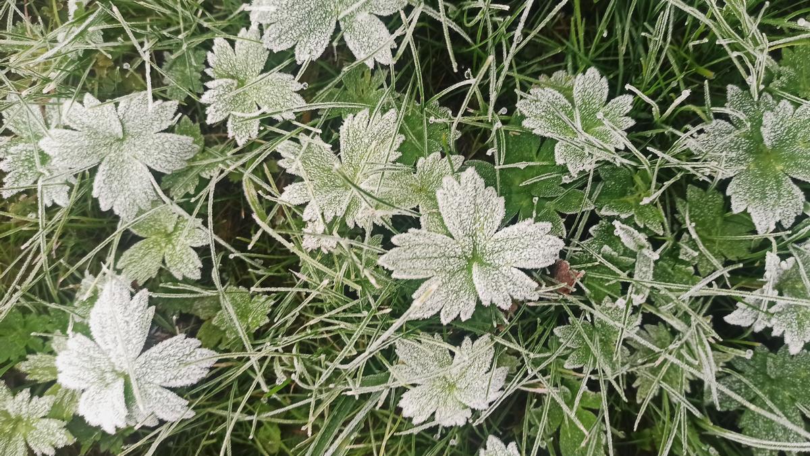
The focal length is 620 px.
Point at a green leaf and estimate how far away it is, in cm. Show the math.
Position in the image: (713, 229)
Opposite edges: (691, 185), (732, 259)
Apparent size = sqrt((732 - 691)^2 + (259 - 185)^2) = 85 px
Physical size ≈ 3.1 cm
Depth = focal length * physical size / apparent size = 620 * 3.1 / 85 = 22.6 cm
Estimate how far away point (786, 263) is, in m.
0.217
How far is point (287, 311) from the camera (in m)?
0.243
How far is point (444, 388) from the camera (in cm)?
22.3
